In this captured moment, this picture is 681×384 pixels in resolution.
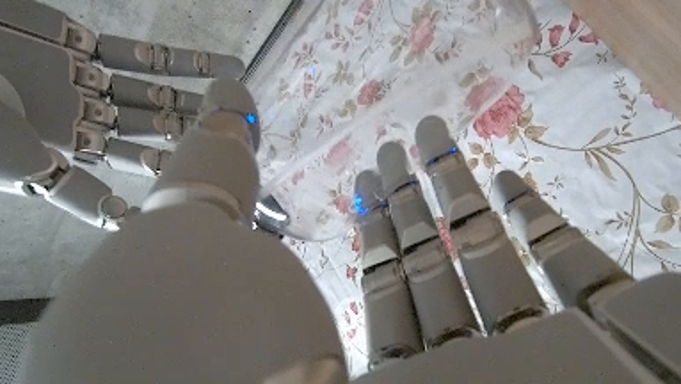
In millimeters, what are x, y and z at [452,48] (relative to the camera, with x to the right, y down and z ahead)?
(180, -205, 645)

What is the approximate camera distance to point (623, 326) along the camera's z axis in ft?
0.21

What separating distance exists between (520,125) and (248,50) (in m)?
0.71

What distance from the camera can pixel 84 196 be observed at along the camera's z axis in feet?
0.80

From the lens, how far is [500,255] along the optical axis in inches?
4.13

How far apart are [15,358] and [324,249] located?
1.09 metres

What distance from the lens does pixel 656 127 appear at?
0.44m

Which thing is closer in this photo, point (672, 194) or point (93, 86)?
point (93, 86)

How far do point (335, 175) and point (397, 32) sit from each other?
0.26 m

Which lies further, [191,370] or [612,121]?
[612,121]

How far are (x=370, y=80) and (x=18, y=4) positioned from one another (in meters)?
0.55

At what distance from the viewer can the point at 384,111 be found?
0.72 metres

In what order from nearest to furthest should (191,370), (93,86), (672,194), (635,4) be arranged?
(191,370) → (93,86) → (635,4) → (672,194)

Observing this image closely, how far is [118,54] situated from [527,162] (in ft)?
1.57

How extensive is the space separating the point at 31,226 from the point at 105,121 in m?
1.08

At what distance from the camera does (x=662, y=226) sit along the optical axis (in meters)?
0.42

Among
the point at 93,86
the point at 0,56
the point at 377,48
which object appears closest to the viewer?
the point at 0,56

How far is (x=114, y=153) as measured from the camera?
0.939 feet

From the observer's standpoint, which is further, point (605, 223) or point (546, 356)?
point (605, 223)

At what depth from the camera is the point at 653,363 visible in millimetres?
57

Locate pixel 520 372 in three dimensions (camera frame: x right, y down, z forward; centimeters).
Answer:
(2.9, 2.7, 5.9)

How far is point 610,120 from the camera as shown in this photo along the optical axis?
0.47m

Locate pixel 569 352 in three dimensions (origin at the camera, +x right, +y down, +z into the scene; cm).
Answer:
(3.8, 2.4, 5.9)
